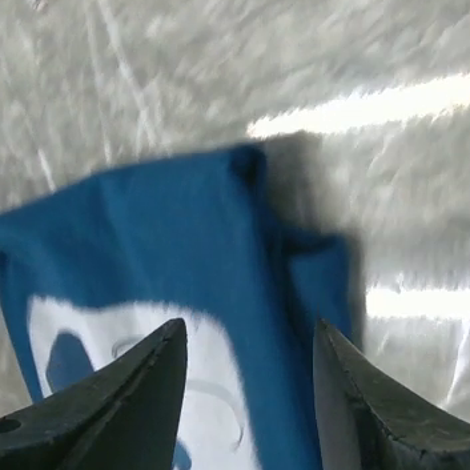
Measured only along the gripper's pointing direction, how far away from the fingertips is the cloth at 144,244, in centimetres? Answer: I'd say 8.9 cm.
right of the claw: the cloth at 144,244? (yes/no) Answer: No.
